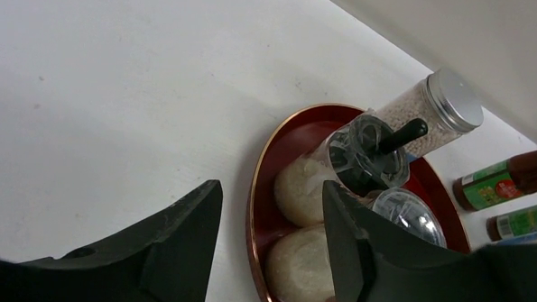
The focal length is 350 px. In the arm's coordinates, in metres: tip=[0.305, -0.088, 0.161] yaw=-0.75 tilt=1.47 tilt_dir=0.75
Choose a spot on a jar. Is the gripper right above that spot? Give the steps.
Jar: at (442, 98)
Going straight down, the gripper lands at: (163, 264)
Offset right in the image ≈ 0.151 m
Offset up in the image ≈ 0.114 m
Image right, in the arm's axes = (cos(yaw), sin(yaw)) = (cos(-0.75), sin(-0.75)) = (0.732, -0.682)
Image up, in the arm's axes = (-sin(yaw), cos(yaw)) = (0.682, 0.732)
Move = offset right × image right + offset up × image up = 0.151 × (0.732, -0.682) + 0.114 × (0.682, 0.732) = (0.188, -0.020) m
New position = tip + move = (0.305, -0.088) + (0.188, -0.020) = (0.493, -0.108) m
Length of the move = √(0.188² + (-0.020)²) = 0.189 m
Lined up (within 0.02 m)? 0.189 ≥ 0.02, so no
